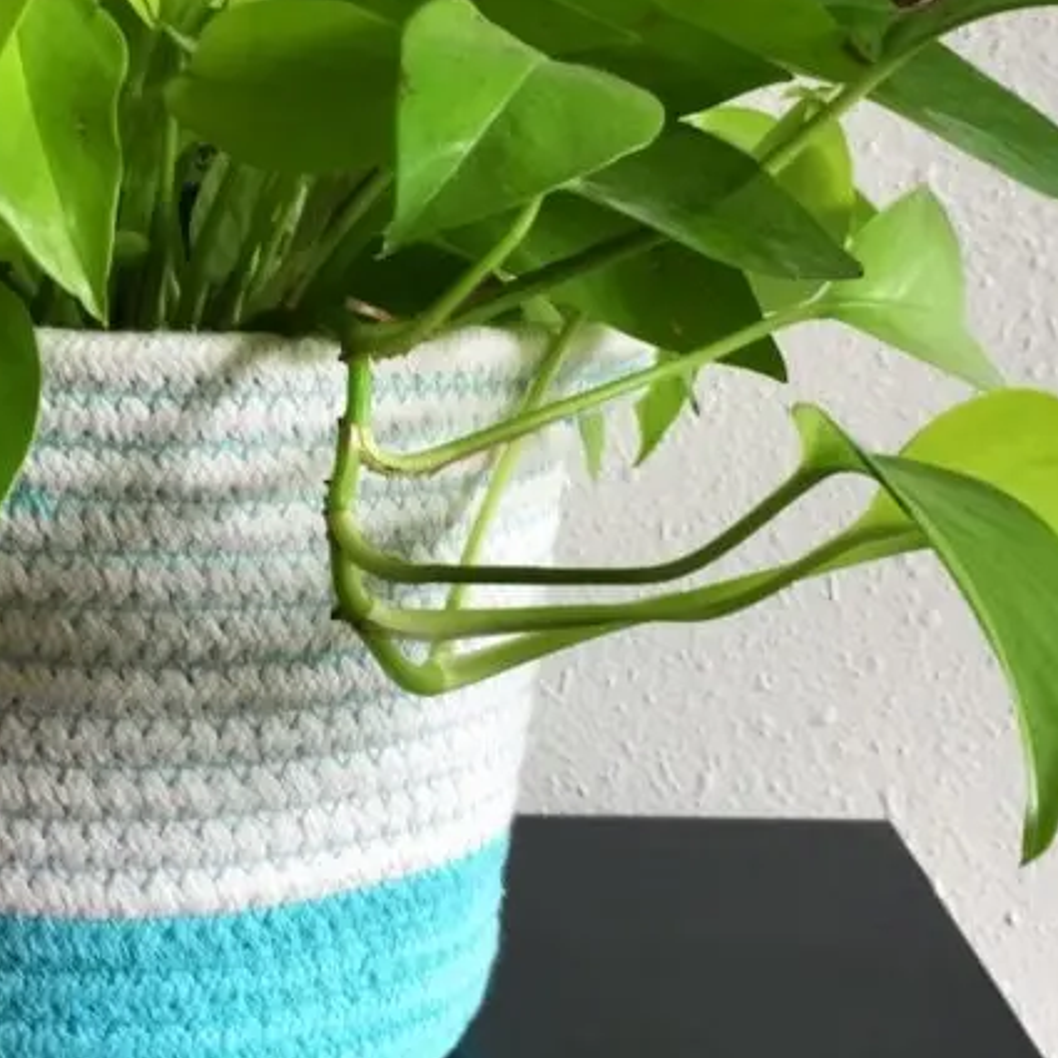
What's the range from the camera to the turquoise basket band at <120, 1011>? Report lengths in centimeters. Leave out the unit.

58.1

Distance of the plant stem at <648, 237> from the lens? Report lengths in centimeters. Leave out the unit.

54.7

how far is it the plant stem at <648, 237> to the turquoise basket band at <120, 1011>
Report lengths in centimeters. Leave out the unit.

17.1

